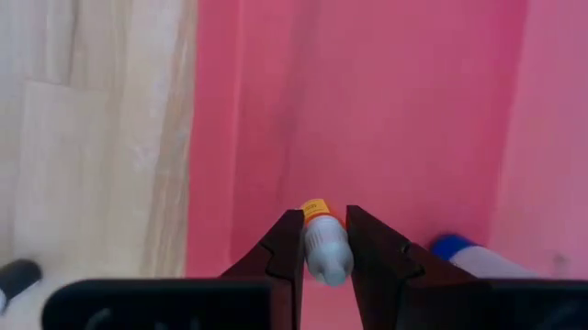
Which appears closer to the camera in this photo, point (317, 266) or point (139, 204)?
point (317, 266)

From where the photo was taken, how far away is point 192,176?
0.548 ft

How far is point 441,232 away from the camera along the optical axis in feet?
0.617

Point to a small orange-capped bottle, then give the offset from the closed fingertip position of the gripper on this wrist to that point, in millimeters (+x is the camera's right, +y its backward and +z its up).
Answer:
(322, 240), offset (-2, 22, -3)

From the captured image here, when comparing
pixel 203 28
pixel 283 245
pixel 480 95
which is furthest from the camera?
pixel 480 95

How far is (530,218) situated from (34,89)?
0.993 feet

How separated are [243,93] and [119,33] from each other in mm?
70

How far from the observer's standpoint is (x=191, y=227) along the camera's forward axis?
0.559 ft

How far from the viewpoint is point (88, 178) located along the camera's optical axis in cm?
16.2

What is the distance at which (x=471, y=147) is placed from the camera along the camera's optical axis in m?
0.182

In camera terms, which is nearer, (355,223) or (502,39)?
(355,223)

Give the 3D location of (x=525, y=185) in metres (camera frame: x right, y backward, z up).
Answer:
(0.149, -0.191, -0.013)

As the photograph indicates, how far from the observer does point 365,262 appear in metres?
0.080

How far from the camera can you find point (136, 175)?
0.164 m

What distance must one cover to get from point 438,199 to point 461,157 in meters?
0.030

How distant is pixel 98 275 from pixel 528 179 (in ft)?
0.886

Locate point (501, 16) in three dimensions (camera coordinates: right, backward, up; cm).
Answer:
(12.1, -17.4, 8.8)

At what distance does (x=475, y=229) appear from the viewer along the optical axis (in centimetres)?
19.1
